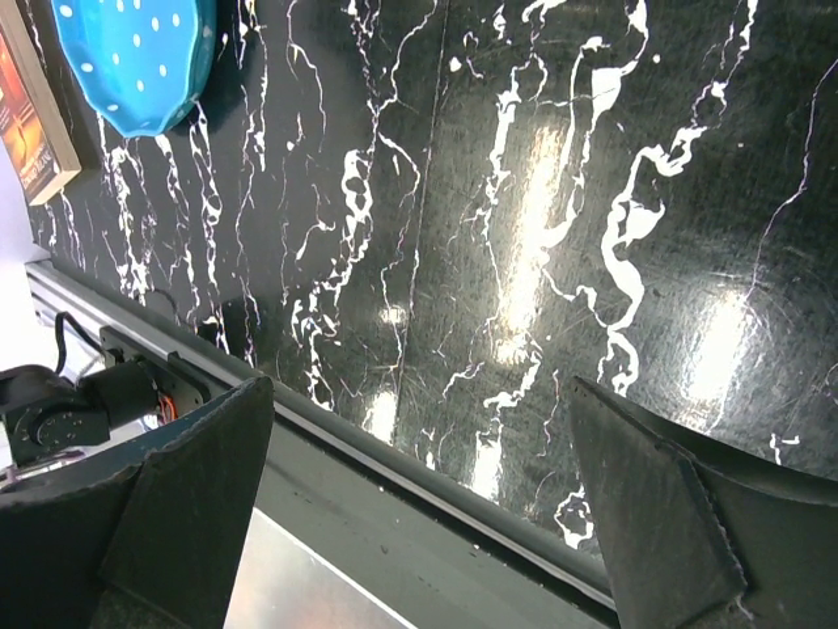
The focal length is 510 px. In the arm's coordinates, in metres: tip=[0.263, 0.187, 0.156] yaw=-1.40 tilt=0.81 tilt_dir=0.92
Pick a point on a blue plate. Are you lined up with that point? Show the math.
Blue plate: pixel (138, 55)
Spot straight below the gripper: (584, 286)
Gap right in the image ~ -0.367 m
Gap up in the image ~ 0.142 m
Image right, in the arm's axes = (cos(yaw), sin(yaw)) = (cos(-1.40), sin(-1.40)) = (0.170, -0.985)
Image up, in the arm's axes = (-sin(yaw), cos(yaw)) = (0.985, 0.170)
Move = gap right * image right + gap up * image up = -0.367 * (0.170, -0.985) + 0.142 * (0.985, 0.170) = (0.077, 0.386) m
Goal = tip + move = (0.263, 0.187) + (0.077, 0.386) = (0.340, 0.573) m
Distance to move = sqrt(0.077**2 + 0.386**2) = 0.394 m
Lined up (within 0.02 m)? 0.394 >= 0.02, so no
